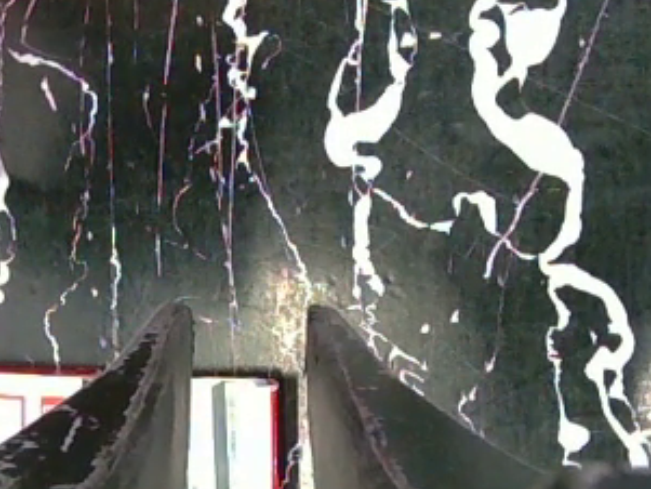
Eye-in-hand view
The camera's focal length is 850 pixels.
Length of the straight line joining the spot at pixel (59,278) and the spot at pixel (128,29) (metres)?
0.078
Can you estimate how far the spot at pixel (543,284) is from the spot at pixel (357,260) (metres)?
0.047
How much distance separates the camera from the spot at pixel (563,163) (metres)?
0.209
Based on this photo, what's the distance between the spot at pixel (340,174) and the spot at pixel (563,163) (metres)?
0.056
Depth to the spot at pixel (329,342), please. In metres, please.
0.123
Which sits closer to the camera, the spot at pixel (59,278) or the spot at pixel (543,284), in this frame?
spot at pixel (543,284)
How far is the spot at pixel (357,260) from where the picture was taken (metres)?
0.225
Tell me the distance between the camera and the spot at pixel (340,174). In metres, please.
0.226
